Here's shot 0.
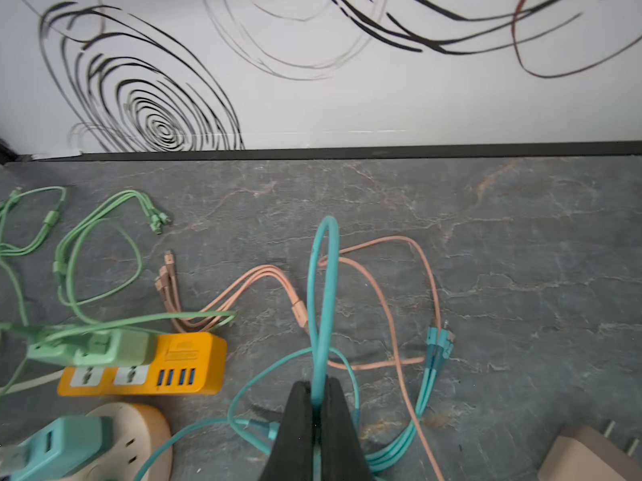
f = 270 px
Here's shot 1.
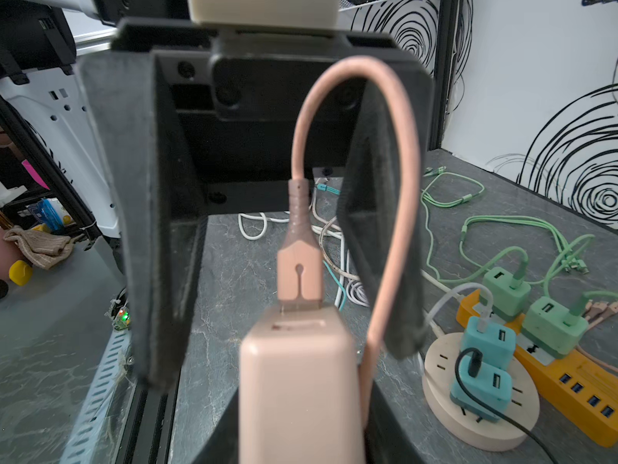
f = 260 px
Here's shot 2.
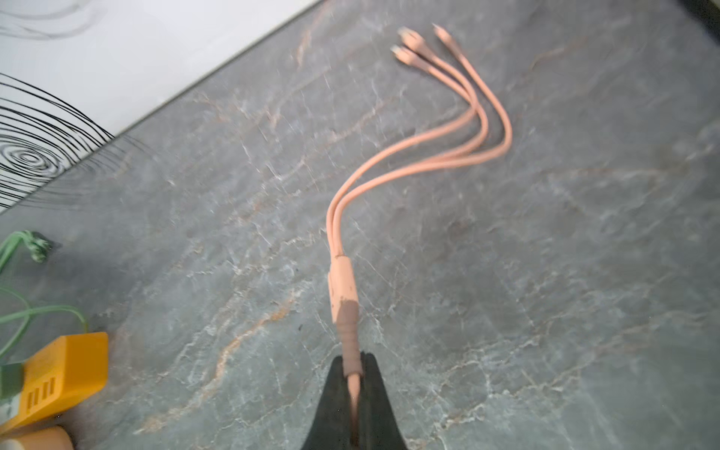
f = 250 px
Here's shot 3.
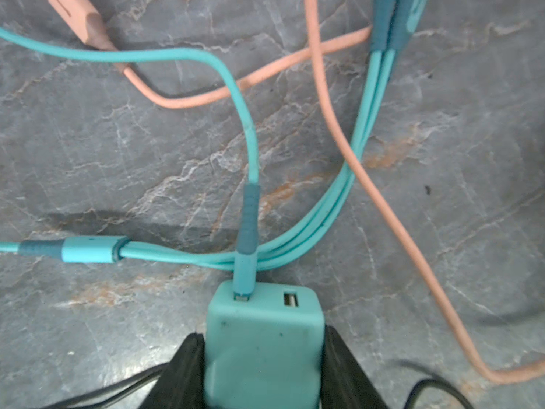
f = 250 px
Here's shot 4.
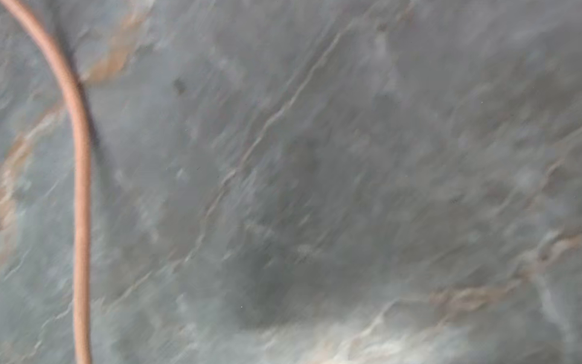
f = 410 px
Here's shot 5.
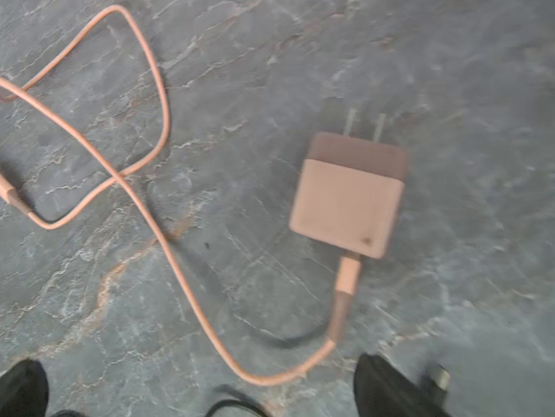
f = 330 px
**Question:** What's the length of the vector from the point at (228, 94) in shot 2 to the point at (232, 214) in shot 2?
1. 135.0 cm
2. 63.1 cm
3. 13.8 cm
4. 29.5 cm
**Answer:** 3. 13.8 cm

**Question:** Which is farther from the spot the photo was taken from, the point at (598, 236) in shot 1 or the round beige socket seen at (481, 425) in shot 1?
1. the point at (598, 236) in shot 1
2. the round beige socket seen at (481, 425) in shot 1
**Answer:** 1. the point at (598, 236) in shot 1

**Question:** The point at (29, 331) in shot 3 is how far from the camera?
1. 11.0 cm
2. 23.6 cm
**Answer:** 1. 11.0 cm

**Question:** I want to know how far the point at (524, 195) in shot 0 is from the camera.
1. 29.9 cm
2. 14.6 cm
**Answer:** 1. 29.9 cm

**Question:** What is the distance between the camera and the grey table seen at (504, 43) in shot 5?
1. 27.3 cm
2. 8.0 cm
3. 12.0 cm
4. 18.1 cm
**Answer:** 4. 18.1 cm

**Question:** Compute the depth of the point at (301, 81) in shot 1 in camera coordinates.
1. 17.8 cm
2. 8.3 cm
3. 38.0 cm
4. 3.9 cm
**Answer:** 2. 8.3 cm

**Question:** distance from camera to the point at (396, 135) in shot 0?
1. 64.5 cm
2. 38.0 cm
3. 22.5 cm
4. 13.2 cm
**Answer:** 2. 38.0 cm

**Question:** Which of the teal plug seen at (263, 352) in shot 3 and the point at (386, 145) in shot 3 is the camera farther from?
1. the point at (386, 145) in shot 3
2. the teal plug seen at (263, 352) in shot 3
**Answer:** 1. the point at (386, 145) in shot 3

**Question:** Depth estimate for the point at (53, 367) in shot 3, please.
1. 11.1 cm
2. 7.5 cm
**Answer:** 1. 11.1 cm

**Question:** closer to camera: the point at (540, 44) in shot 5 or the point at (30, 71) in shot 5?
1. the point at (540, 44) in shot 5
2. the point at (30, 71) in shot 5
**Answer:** 1. the point at (540, 44) in shot 5

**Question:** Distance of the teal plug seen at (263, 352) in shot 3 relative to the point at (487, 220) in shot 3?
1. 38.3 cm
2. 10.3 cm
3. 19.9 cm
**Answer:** 2. 10.3 cm

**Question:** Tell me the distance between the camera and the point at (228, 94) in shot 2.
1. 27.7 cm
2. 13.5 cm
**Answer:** 1. 27.7 cm

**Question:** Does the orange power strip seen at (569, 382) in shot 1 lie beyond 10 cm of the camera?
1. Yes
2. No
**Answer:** 1. Yes

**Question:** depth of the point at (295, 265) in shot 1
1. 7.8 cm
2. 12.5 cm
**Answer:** 1. 7.8 cm

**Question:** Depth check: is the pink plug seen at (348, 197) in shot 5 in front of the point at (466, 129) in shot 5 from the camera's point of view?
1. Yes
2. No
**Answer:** 1. Yes

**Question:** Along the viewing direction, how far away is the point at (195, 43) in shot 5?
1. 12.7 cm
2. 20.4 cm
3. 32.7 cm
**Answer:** 2. 20.4 cm

